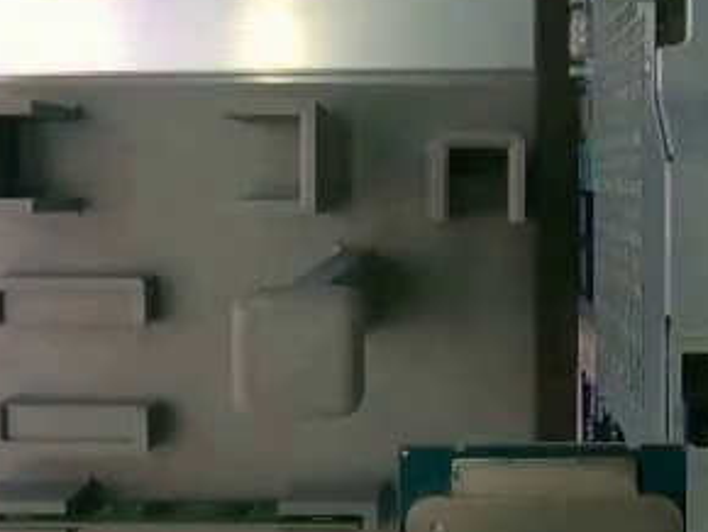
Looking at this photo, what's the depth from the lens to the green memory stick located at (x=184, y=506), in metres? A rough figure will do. 0.38 m.
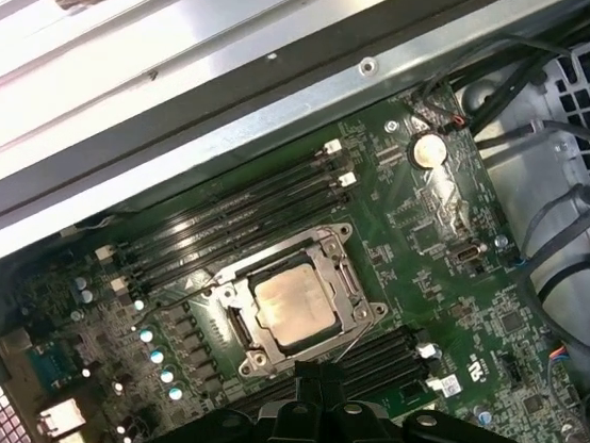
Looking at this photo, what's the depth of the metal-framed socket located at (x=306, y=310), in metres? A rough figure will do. 0.26 m.
